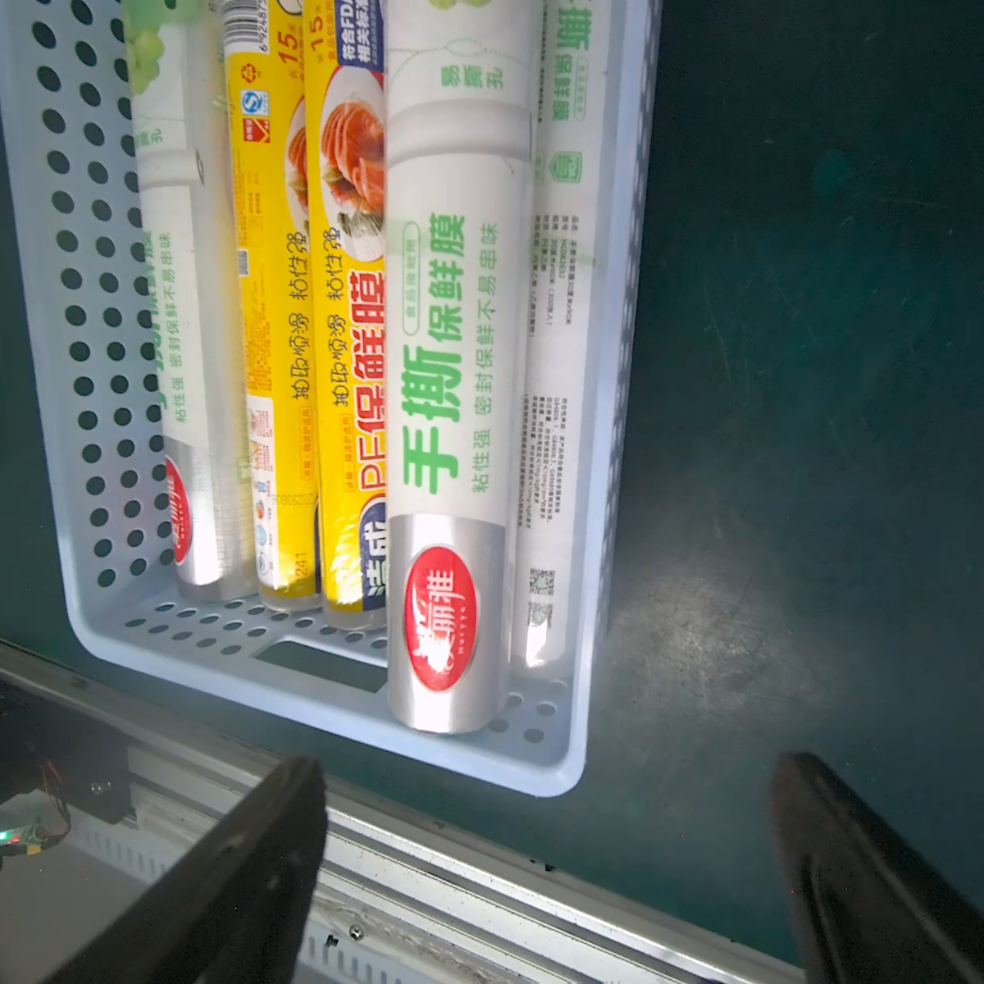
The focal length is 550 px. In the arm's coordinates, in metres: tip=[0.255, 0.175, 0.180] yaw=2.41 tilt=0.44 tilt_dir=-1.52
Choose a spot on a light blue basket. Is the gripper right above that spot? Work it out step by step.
Light blue basket: at (211, 647)
Spot straight below the gripper: (663, 539)
Error right in the image ≈ -0.197 m
Error up in the image ≈ -0.047 m
Image right, in the arm's axes = (cos(yaw), sin(yaw)) = (cos(2.41), sin(2.41)) = (-0.744, 0.668)
Image up, in the arm's axes = (-sin(yaw), cos(yaw)) = (-0.668, -0.744)
Move = error right × image right + error up × image up = -0.197 × (-0.744, 0.668) + (-0.047) × (-0.668, -0.744) = (0.178, -0.097) m
Target = tip + move = (0.255, 0.175) + (0.178, -0.097) = (0.433, 0.078) m
Distance to move = √(0.178² + (-0.097)²) = 0.203 m
Lined up (within 0.02 m)? 0.203 ≥ 0.02, so no
